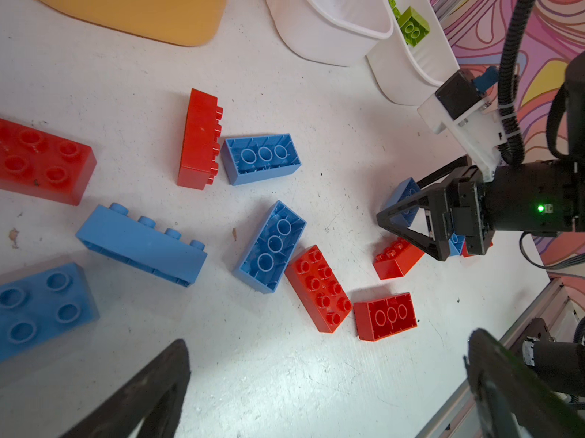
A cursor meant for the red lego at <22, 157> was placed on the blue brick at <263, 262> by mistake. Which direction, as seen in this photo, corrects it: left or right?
left
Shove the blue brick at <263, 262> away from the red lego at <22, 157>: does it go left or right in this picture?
right
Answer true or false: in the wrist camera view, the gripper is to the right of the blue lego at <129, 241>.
true
